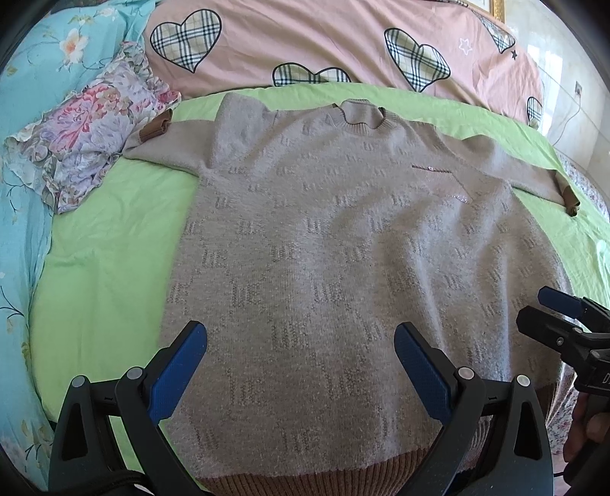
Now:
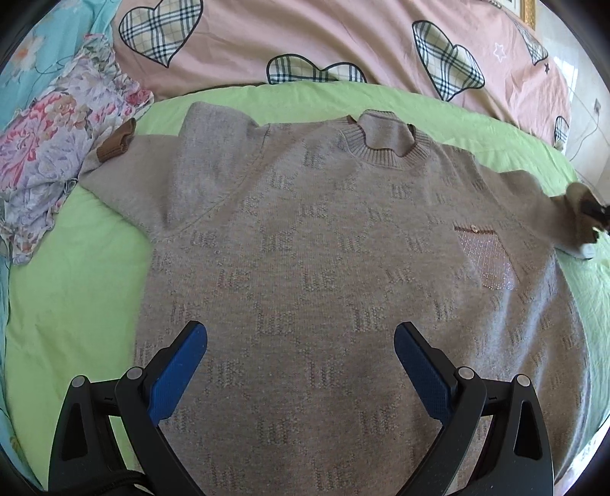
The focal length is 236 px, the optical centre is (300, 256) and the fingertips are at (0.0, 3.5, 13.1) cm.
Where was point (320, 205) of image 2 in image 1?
[313, 153]
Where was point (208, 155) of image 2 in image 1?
[238, 126]
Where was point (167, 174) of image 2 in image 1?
[207, 139]
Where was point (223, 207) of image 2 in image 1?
[249, 155]
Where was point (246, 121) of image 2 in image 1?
[262, 107]
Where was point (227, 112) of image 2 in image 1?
[250, 100]
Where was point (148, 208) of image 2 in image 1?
[195, 159]
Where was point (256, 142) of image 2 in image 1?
[268, 122]
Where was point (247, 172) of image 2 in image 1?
[263, 138]
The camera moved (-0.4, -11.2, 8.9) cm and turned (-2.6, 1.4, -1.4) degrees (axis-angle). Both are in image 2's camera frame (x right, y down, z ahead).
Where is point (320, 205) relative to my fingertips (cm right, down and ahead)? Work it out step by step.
Same point in image 1: (313, 153)
Lens distortion: too large to triangulate
Depth by eye: about 21.6 cm
Right of the camera = (x - centre x) * depth / focal length = (320 - 300) * 21.6 / 236 = 1.8 cm
Down from the camera = (y - centre y) * depth / focal length = (205 - 256) * 21.6 / 236 = -4.7 cm
From the fingertips = (right, down, depth) - fingertips = (1.8, -4.7, 21.6) - (0.0, 3.5, 13.1) = (1.8, -8.2, 8.5) cm
Between the fingers? no
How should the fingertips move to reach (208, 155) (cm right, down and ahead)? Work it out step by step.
Same point in image 1: (238, 126)
Lens distortion: too large to triangulate
Depth by eye: about 21.1 cm
Right of the camera: about -9.4 cm
Down from the camera: about -10.2 cm
From the fingertips = (right, down, depth) - fingertips = (-9.4, -10.2, 21.1) - (0.0, 3.5, 13.1) = (-9.4, -13.7, 8.0) cm
Between the fingers? no
